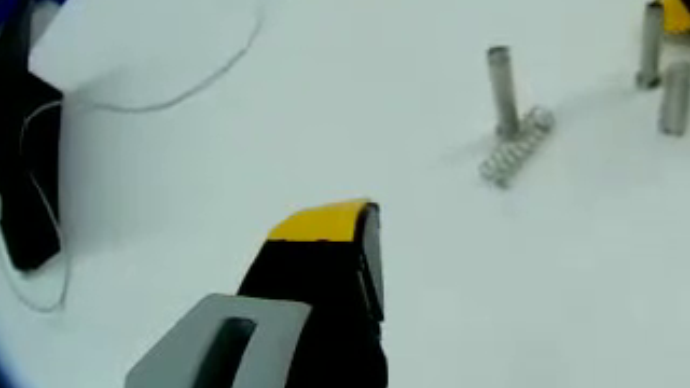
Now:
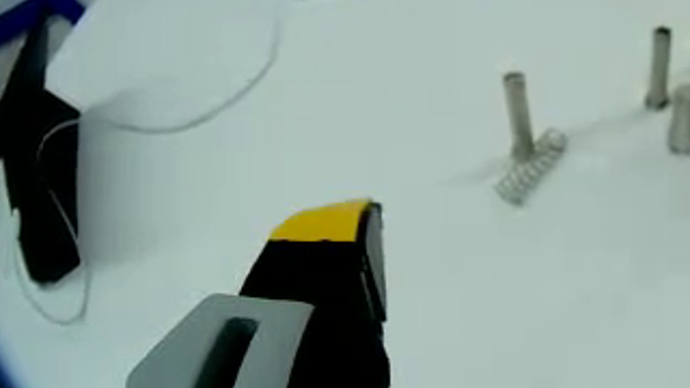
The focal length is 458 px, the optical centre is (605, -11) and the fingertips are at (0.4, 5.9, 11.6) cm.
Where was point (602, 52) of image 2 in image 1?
[591, 28]
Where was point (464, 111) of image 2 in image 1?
[449, 87]
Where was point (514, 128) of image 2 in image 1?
[498, 106]
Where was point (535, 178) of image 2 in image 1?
[520, 158]
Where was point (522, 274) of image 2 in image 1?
[508, 260]
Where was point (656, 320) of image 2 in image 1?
[647, 310]
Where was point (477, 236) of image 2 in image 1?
[465, 219]
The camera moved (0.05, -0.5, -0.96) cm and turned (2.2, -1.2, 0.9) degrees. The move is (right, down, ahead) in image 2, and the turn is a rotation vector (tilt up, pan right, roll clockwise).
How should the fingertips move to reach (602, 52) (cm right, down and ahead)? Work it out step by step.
Match in image 1: (591, 28)
Lens distortion: small
Without the rotation = (591, 28) rotated by (-2.2, 1.2, -0.9) degrees = (601, 46)
Shift in y = 46 - 52 = -6 px, too small to triangulate
Estimated depth ≈ 35.5 cm
Right of the camera = (x - centre x) × depth / focal length = (602 - 605) × 35.5 / 458 = -0.2 cm
Down from the camera = (y - centre y) × depth / focal length = (52 - (-11)) × 35.5 / 458 = 4.9 cm
From the fingertips = (right, down, depth) - fingertips = (-0.2, 4.9, 35.5) - (0.4, 5.9, 11.6) = (-0.6, -1.0, 23.9) cm
If I closed now, would that point be between the fingertips? no
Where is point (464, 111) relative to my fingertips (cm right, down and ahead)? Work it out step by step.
Match in image 1: (449, 87)
Lens distortion: small
Without the rotation = (449, 87) rotated by (-2.2, 1.2, -0.9) degrees = (460, 107)
Shift in x = 460 - 464 = -4 px, too small to triangulate
Estimated depth ≈ 29.3 cm
Right of the camera ≈ -9.6 cm
Down from the camera ≈ 8.2 cm
From the fingertips = (right, down, depth) - fingertips = (-9.6, 8.2, 29.3) - (0.4, 5.9, 11.6) = (-10.0, 2.3, 17.7) cm
If I closed now, would that point be between the fingertips? no
